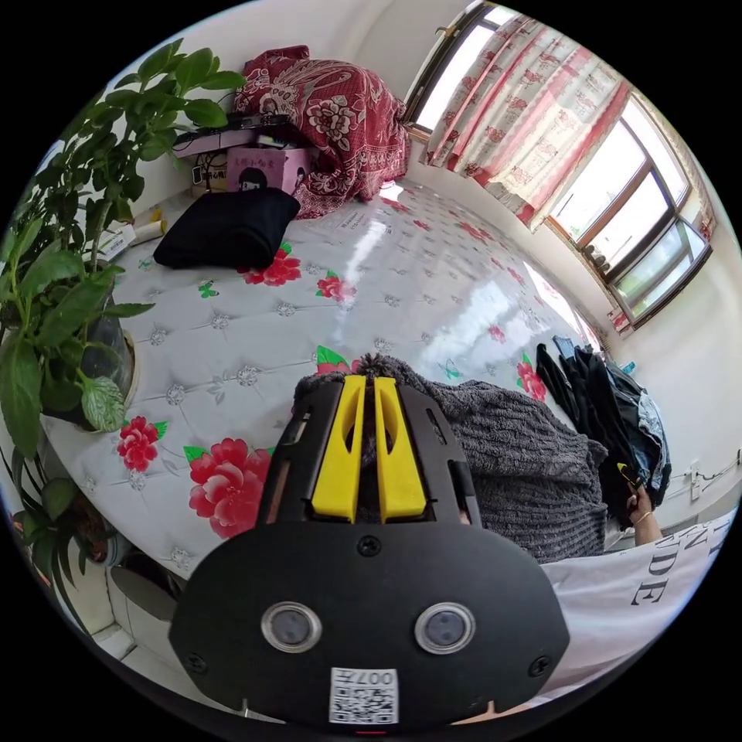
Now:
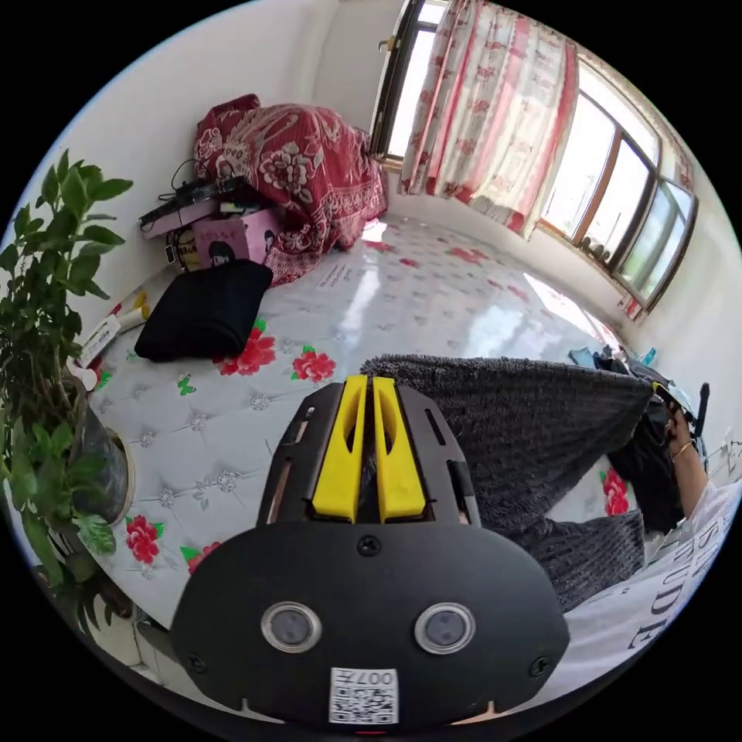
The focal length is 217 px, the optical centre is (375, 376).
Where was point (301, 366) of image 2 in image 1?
[325, 287]
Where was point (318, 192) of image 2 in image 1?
[355, 144]
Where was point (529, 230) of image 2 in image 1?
[535, 223]
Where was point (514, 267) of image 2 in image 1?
[515, 254]
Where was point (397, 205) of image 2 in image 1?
[415, 173]
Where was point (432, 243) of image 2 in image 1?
[443, 213]
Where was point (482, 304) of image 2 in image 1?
[483, 276]
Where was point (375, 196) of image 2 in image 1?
[396, 160]
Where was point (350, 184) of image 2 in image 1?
[379, 143]
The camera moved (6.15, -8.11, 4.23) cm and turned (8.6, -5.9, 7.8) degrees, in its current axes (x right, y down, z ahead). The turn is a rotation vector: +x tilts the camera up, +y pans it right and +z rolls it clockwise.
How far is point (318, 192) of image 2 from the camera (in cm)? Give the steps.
Match in image 1: (355, 144)
Lens distortion: too large to triangulate
Estimated depth ≈ 44.7 cm
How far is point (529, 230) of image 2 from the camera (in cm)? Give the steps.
Match in image 1: (535, 223)
Lens distortion: too large to triangulate
Estimated depth ≈ 101.1 cm
